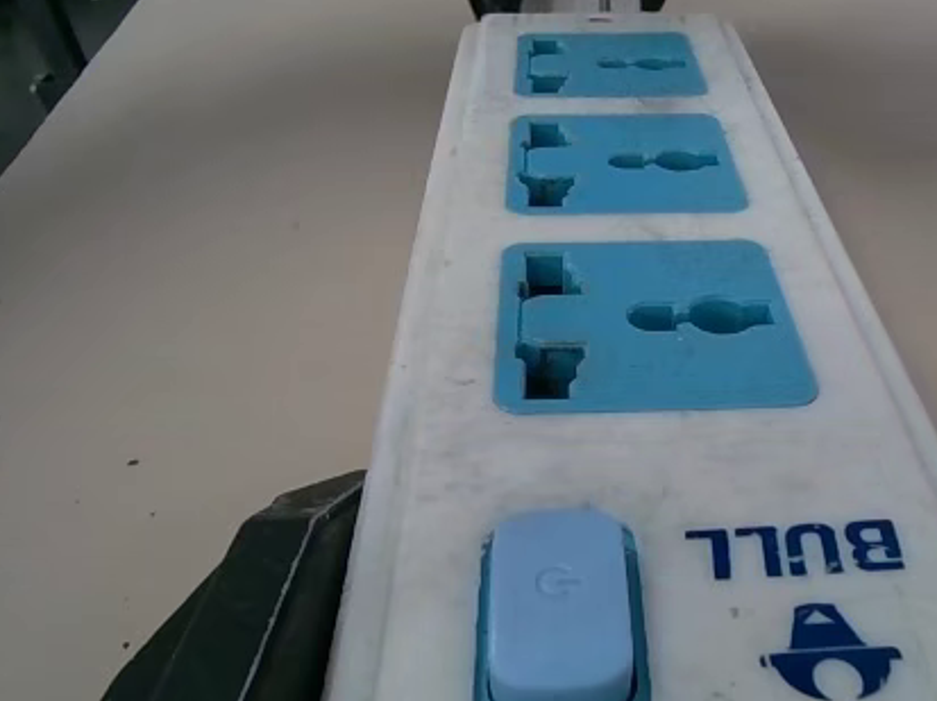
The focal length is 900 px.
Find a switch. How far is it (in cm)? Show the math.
Pixel: (556, 600)
Edges: (486, 615), (631, 615)
Size in the image = 631 - 486 = 145 px
Real size ≈ 1.1 cm
Depth = focal length × real size / size in the image = 900 × 1.1 / 145 = 6.8 cm
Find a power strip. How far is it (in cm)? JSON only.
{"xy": [684, 615], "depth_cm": 6.8}
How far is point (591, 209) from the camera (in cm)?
11.9
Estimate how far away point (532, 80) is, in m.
0.156
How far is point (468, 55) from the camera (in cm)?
16.6
